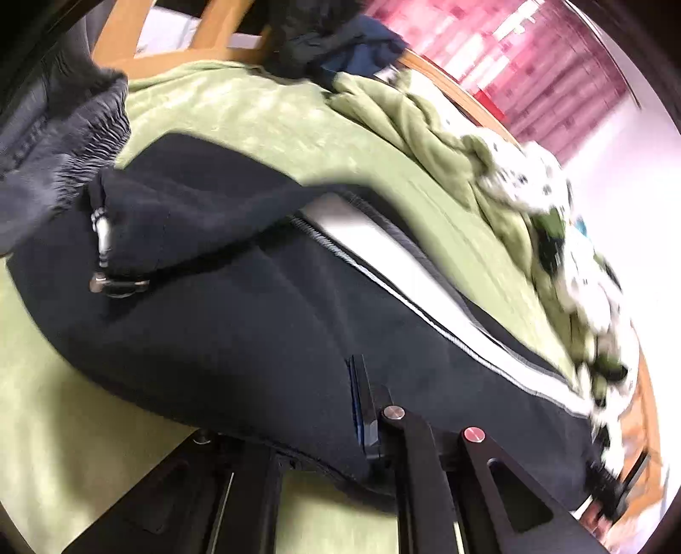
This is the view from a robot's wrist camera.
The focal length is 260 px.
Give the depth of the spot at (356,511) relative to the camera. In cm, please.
approx. 12.2 cm
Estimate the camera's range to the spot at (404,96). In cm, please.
approx. 48.0 cm
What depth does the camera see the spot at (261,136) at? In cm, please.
approx. 28.2 cm
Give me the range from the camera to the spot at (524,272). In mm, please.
approx. 607 mm
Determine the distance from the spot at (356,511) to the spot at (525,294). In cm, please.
approx. 62.7 cm
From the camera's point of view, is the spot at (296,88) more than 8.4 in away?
yes
